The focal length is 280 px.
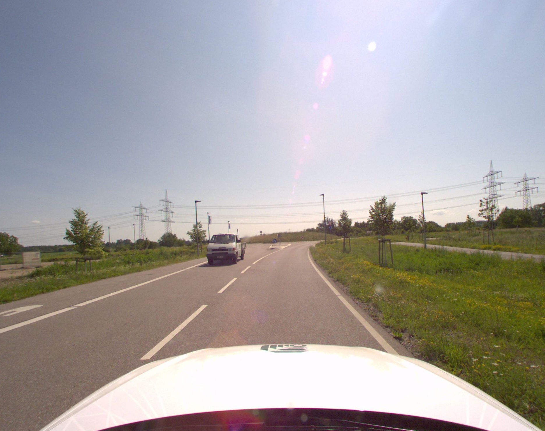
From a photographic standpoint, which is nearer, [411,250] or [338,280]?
[338,280]

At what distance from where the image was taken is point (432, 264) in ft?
47.3

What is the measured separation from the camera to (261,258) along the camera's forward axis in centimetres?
2083

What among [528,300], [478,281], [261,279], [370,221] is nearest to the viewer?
[528,300]

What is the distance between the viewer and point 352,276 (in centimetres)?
898

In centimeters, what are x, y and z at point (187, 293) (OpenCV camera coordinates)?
(-242, 221, 796)

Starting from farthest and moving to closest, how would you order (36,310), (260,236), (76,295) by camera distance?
(260,236)
(76,295)
(36,310)

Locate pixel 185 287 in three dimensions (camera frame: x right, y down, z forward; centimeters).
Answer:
(-285, 234, 917)

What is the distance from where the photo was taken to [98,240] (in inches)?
663

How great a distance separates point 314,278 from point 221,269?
581cm

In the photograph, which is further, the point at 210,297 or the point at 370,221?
the point at 370,221

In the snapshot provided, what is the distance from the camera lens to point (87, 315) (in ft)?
19.5

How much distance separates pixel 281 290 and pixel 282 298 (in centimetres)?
100

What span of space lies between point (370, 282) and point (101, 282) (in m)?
10.5

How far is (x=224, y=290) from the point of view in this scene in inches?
329

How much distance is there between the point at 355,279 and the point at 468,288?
3.75 m

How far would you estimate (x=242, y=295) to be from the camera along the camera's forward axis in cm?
740

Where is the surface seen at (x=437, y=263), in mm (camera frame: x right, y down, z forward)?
(8684, 2512, 14359)

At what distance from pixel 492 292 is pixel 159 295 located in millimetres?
10278

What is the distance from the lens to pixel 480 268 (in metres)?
13.7

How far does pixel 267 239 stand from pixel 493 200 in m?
40.3

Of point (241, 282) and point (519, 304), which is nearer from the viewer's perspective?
point (519, 304)

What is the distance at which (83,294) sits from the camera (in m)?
8.84
